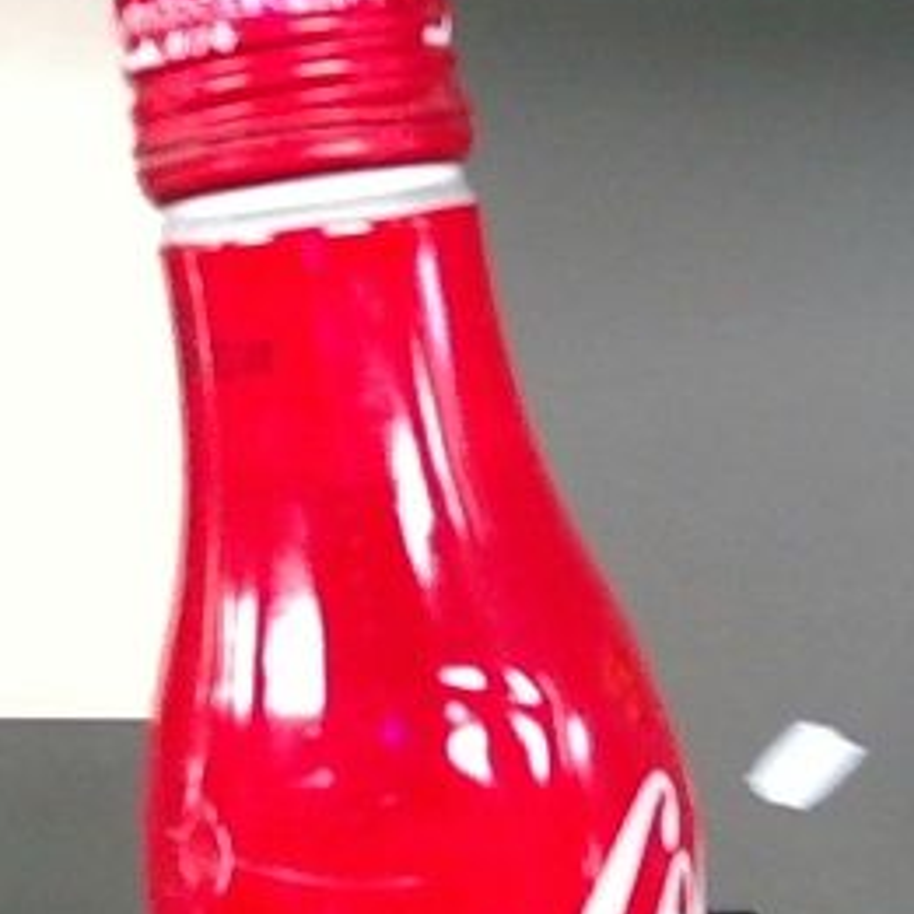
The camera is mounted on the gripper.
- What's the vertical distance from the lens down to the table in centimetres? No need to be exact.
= 43
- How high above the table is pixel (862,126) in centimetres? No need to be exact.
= 0
